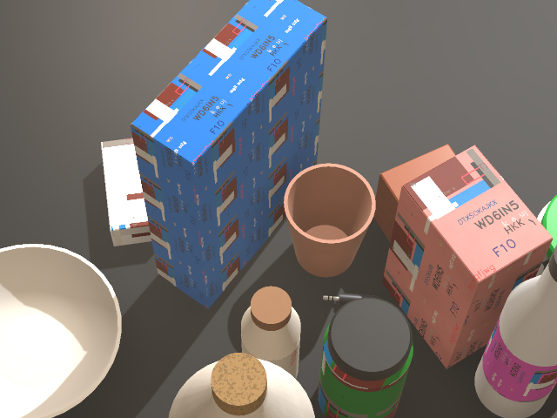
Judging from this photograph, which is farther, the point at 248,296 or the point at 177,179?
the point at 248,296

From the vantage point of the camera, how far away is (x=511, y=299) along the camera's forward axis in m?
0.828

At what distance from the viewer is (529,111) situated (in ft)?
3.547

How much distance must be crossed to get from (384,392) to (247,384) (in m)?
0.246

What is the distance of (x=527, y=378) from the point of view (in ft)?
2.815

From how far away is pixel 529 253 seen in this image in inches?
32.56

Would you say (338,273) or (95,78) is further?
(95,78)

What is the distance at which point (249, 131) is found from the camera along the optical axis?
831mm

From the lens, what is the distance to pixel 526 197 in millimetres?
1036

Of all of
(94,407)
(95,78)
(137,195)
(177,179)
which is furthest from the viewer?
(95,78)

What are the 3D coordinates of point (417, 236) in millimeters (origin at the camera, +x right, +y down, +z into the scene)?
(104, 21, 871)

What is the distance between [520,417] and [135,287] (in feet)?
1.104

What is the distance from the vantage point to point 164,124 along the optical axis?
2.594ft

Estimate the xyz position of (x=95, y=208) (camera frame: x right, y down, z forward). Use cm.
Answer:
(-16.2, 0.0, 102.6)

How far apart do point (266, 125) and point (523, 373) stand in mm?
261

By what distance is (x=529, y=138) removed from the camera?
3.499 ft

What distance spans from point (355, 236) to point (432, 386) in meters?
0.142
